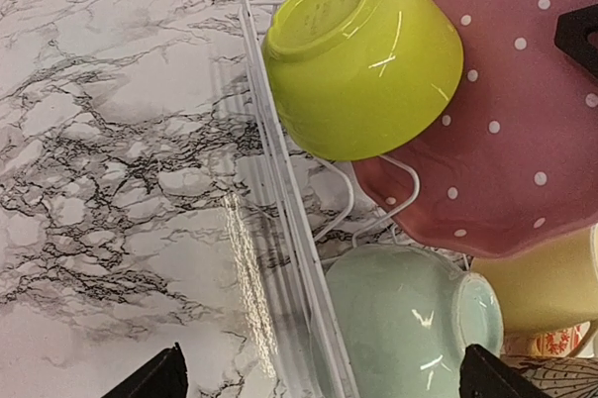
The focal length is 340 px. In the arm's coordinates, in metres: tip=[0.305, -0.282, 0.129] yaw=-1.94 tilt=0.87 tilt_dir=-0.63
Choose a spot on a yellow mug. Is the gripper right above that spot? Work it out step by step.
Yellow mug: at (566, 283)
Where the gripper would land: (269, 349)
Gap right in the picture ~ 0.154 m
Gap up in the picture ~ 0.024 m
Picture right, in the arm's axes = (cos(yaw), sin(yaw)) = (cos(-1.94), sin(-1.94)) = (-0.361, -0.933)
Picture up, in the arm's axes = (-sin(yaw), cos(yaw)) = (0.933, -0.361)
Move = gap right * picture right + gap up * picture up = 0.154 * (-0.361, -0.933) + 0.024 * (0.933, -0.361) = (-0.033, -0.152) m
Goal = tip + move = (0.305, -0.282) + (-0.033, -0.152) = (0.272, -0.434) m
Distance to move = sqrt((-0.033)**2 + (-0.152)**2) = 0.156 m
Lined up (within 0.02 m)? 0.156 >= 0.02, so no
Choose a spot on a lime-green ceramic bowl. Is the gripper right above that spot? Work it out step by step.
Lime-green ceramic bowl: at (362, 51)
Where the gripper would land: (269, 349)
Gap right in the picture ~ 0.013 m
Gap up in the picture ~ 0.114 m
Picture right, in the arm's axes = (cos(yaw), sin(yaw)) = (cos(-1.94), sin(-1.94)) = (-0.361, -0.933)
Picture up, in the arm's axes = (-sin(yaw), cos(yaw)) = (0.933, -0.361)
Move = gap right * picture right + gap up * picture up = 0.013 * (-0.361, -0.933) + 0.114 * (0.933, -0.361) = (0.102, -0.053) m
Goal = tip + move = (0.305, -0.282) + (0.102, -0.053) = (0.407, -0.335) m
Distance to move = sqrt(0.102**2 + (-0.053)**2) = 0.115 m
Lined up (within 0.02 m)? 0.115 >= 0.02, so no
